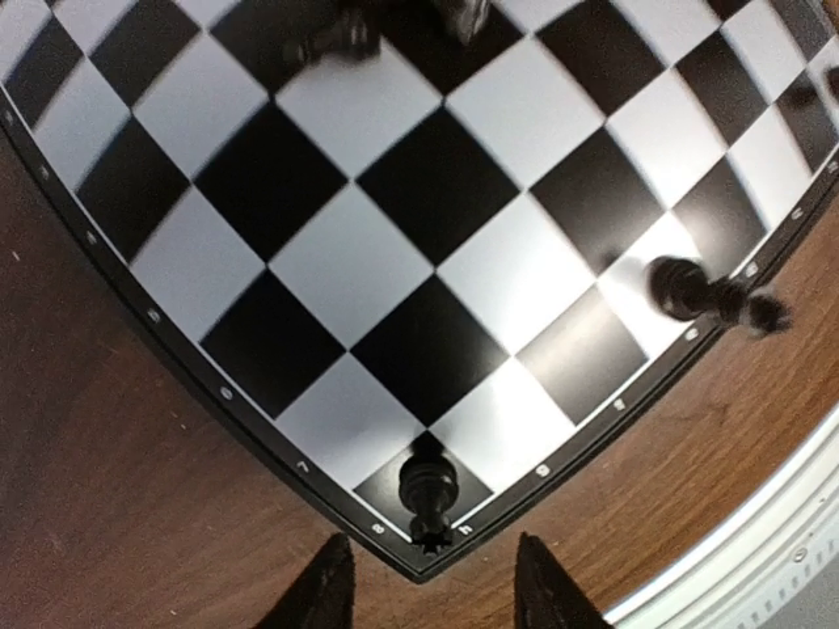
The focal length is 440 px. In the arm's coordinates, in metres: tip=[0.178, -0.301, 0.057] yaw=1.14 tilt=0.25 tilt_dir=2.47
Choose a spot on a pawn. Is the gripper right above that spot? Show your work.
Pawn: pixel (683, 291)
Going straight down, the gripper lands at: (433, 532)
Error right in the image ≈ 0.069 m
Error up in the image ≈ 0.059 m
Image right, in the arm's axes = (cos(yaw), sin(yaw)) = (cos(1.14), sin(1.14)) = (0.418, 0.909)
Image up, in the arm's axes = (-sin(yaw), cos(yaw)) = (-0.909, 0.418)
Move = error right * image right + error up * image up = 0.069 * (0.418, 0.909) + 0.059 * (-0.909, 0.418) = (-0.025, 0.087) m
New position = tip + move = (0.178, -0.301) + (-0.025, 0.087) = (0.153, -0.214) m
Distance to move = sqrt((-0.025)^2 + 0.087^2) = 0.091 m
Lined up (within 0.02 m)? 0.091 >= 0.02, so no
